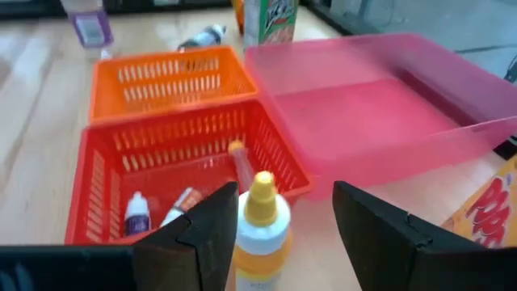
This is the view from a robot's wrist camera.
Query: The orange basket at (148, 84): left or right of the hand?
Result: Left.
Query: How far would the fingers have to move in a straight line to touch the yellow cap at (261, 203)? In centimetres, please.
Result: Around 1.1 cm.
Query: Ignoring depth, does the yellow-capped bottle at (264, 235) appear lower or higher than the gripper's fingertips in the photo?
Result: Lower.
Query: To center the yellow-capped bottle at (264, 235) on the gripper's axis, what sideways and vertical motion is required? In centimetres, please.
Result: Left: 0.9 cm, down: 1.9 cm.
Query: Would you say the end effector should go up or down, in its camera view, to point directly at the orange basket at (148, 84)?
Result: Up.
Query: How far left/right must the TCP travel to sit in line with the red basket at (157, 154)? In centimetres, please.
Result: Left: 10.9 cm.
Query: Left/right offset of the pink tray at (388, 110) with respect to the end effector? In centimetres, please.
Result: Right: 15.6 cm.
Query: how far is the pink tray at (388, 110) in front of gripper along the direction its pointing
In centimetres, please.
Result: Around 24.1 cm.
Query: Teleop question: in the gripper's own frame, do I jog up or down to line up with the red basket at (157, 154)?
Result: Down.
